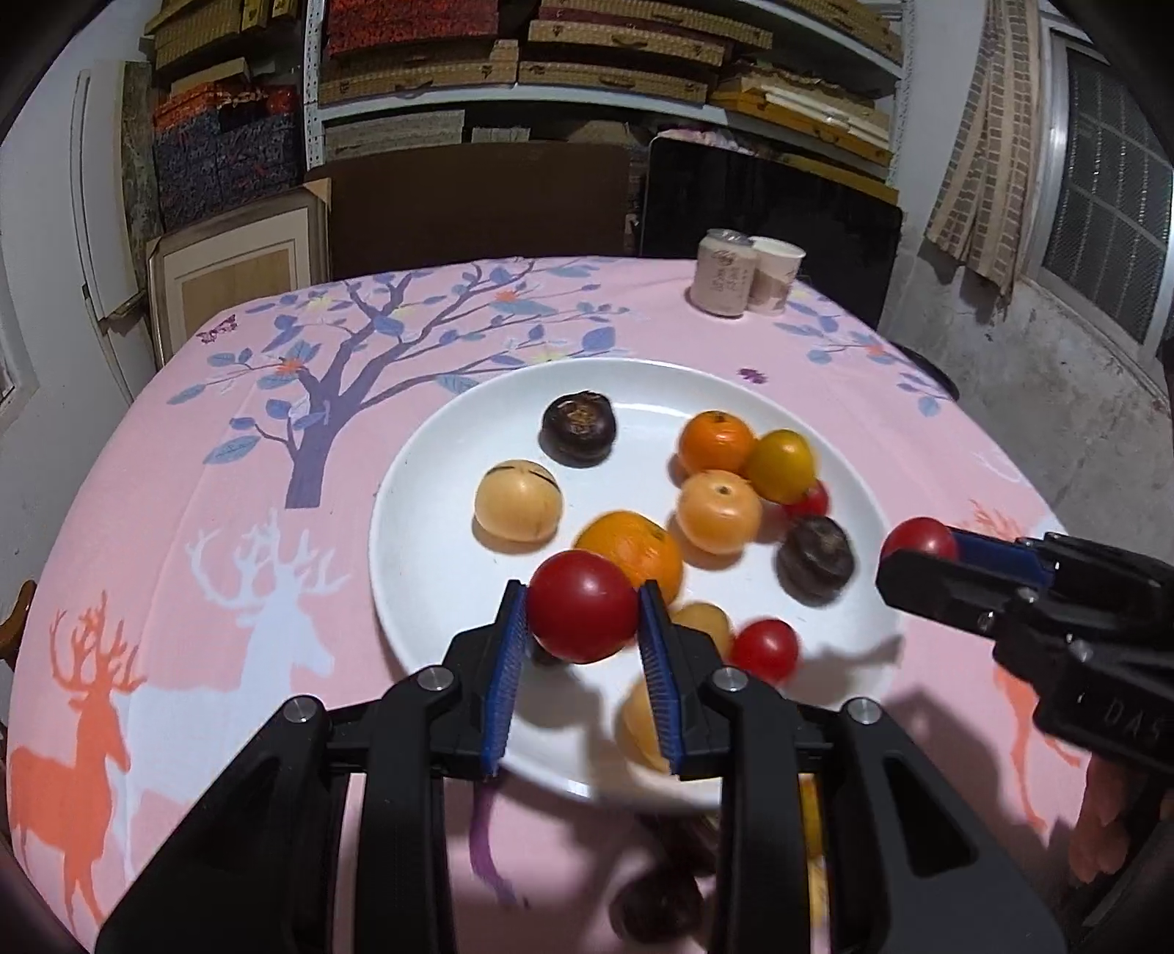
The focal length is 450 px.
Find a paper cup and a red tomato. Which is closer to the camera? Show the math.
Paper cup: pixel (780, 260), depth ≈ 42.6 cm
Red tomato: pixel (580, 601), depth ≈ 11.0 cm
Compare the depths: 11.0 < 42.6
Answer: red tomato
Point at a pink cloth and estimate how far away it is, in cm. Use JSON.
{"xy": [213, 538], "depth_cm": 19.4}
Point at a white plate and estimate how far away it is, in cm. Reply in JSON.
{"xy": [438, 584], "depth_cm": 18.6}
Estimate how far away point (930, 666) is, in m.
0.18
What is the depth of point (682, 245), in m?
1.13
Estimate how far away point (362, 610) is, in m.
0.18
